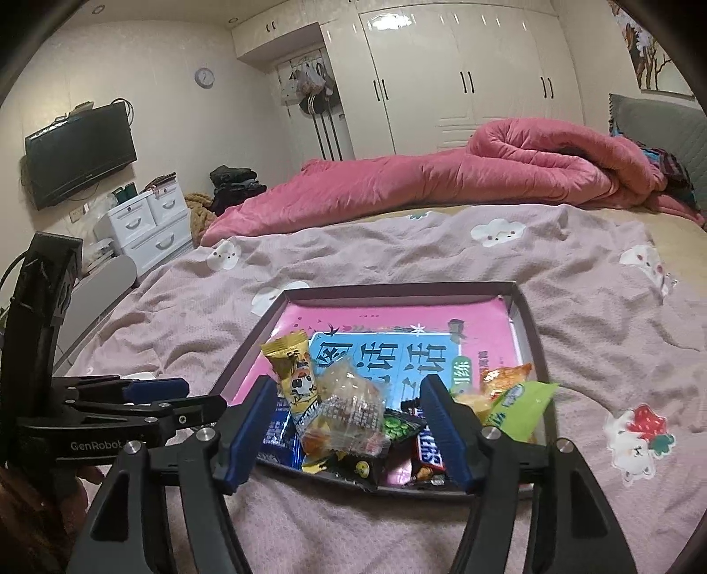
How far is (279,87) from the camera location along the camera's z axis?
2.419 metres

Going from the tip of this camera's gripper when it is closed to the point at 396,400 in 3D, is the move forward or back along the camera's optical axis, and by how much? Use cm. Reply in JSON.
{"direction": "forward", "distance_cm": 9.5}

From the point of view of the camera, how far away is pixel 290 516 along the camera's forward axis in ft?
0.510

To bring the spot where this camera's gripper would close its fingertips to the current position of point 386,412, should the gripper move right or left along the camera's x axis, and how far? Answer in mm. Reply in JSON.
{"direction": "right", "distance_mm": 26}

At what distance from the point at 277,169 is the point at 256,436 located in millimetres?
3319

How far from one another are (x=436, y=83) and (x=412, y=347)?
2585 mm

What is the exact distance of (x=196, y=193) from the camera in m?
1.530

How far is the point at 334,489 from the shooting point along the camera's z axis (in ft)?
0.550

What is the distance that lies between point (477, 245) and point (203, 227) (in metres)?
1.592

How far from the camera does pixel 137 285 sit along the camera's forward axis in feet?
3.627

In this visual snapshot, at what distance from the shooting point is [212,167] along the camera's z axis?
6.339 ft

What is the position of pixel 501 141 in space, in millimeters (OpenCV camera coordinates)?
(517, -575, 690)

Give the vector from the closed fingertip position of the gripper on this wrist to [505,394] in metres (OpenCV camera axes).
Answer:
(0.101, 0.020, 0.022)

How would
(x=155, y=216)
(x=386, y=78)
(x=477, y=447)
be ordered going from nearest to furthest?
(x=477, y=447) < (x=155, y=216) < (x=386, y=78)

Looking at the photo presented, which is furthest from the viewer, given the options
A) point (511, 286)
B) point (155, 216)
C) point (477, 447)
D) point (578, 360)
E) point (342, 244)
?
point (155, 216)

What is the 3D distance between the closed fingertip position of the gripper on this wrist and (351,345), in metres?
0.167

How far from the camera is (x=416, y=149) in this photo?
2170mm

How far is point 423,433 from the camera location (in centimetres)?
17.5

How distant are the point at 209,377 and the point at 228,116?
2786mm

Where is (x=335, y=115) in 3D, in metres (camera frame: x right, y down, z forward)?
(-0.177, -2.295, 2.619)

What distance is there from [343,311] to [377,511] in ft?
0.787

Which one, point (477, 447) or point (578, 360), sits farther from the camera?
point (578, 360)

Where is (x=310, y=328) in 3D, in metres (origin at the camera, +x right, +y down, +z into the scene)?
(-0.050, 0.025, 0.334)

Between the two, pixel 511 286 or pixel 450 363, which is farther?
pixel 511 286

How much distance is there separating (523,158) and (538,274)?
2.069ft

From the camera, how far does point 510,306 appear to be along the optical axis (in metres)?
0.266

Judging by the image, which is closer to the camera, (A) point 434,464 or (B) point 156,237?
(A) point 434,464
